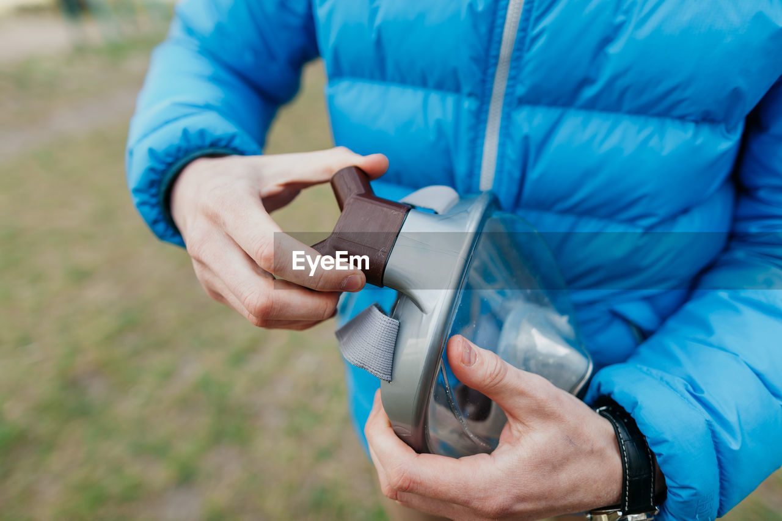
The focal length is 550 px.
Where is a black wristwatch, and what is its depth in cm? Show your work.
Position in the image: (630, 468)
Endpoints: (620, 405), (636, 520)
Size in pixels = sqrt((636 - 620)^2 + (520 - 405)^2) = 116 px
True size: about 7.3 cm
Depth = focal length * true size / size in pixels = 550 * 7.3 / 116 = 34.6 cm
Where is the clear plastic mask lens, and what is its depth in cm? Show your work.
Position in the image: (509, 329)
Endpoints: (464, 454), (535, 233)
Size in pixels = sqrt((535 - 464)^2 + (454 - 233)^2) = 232 px
True size: about 16.4 cm
Depth = focal length * true size / size in pixels = 550 * 16.4 / 232 = 38.9 cm
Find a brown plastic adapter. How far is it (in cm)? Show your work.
Position in the image: (363, 223)
Endpoints: (351, 167), (377, 286)
Size in pixels = sqrt((377 - 351)^2 + (286 - 167)^2) = 122 px
True size: about 7.1 cm
Depth = focal length * true size / size in pixels = 550 * 7.1 / 122 = 32.0 cm
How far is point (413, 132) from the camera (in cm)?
41.1
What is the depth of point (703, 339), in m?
0.37
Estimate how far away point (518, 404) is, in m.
0.32
